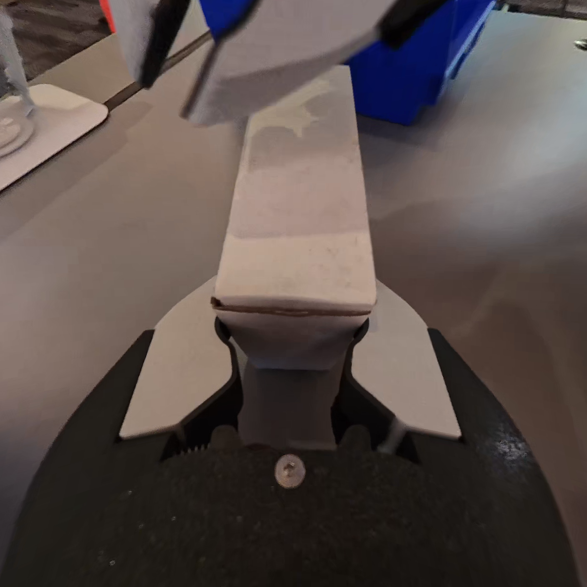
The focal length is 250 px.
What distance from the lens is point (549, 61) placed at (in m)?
0.329

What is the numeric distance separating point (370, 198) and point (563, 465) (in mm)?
228

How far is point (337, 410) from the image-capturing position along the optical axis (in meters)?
0.161

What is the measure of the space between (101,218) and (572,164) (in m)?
0.462

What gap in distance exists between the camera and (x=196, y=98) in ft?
0.226

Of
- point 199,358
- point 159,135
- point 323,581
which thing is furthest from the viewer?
point 159,135

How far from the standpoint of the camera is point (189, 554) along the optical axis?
0.128 feet

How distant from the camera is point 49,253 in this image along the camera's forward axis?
231mm

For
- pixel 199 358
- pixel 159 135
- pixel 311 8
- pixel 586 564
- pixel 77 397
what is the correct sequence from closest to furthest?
pixel 311 8, pixel 199 358, pixel 586 564, pixel 77 397, pixel 159 135

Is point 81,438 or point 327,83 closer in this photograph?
point 81,438

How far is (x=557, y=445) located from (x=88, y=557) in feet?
0.725

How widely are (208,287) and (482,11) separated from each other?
44.4cm

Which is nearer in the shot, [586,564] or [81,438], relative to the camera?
[81,438]

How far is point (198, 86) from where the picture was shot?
6.7cm

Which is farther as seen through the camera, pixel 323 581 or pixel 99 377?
pixel 99 377

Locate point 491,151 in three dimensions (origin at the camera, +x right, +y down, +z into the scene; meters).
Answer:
(0.205, -0.146, 0.260)

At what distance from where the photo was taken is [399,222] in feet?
0.742

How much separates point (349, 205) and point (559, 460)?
0.191 metres

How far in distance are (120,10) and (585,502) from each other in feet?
0.906

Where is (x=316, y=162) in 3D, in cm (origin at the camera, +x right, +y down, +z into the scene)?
(1.0, -5.5, 10.7)

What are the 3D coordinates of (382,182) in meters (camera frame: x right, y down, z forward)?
(0.088, -0.109, 0.249)

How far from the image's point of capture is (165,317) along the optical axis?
9.5 cm

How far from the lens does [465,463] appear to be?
0.174 feet
